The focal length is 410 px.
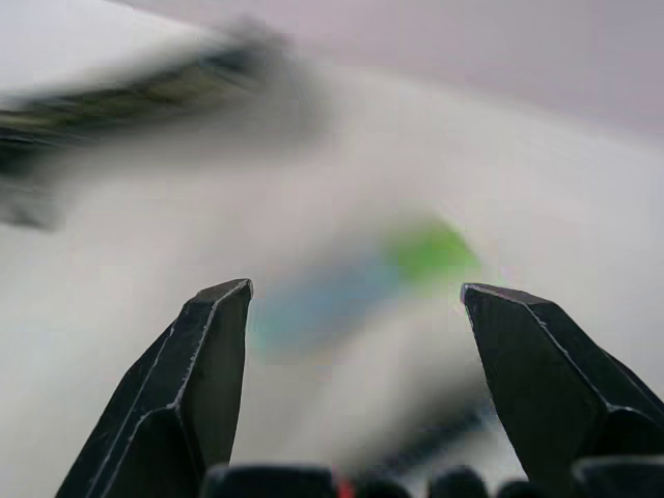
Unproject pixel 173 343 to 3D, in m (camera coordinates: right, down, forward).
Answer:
(-0.025, 0.016, 0.067)

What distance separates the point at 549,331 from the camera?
2.73 inches

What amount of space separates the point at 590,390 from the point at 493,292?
0.105 ft

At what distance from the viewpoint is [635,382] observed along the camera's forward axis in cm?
6.1

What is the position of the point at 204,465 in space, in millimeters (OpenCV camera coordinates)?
(-20, 35, 65)

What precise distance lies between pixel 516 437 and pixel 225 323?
60 mm

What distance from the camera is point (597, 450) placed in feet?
0.20

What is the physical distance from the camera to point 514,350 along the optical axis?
7.9 cm

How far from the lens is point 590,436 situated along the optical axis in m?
0.06

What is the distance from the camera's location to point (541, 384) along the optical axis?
70 millimetres

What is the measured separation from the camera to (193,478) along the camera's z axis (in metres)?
0.06

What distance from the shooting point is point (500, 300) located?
0.09 meters

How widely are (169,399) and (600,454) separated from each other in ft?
0.21

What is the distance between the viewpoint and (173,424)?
5.8cm

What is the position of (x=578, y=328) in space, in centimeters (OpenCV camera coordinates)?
(4.3, 1.4, 7.0)
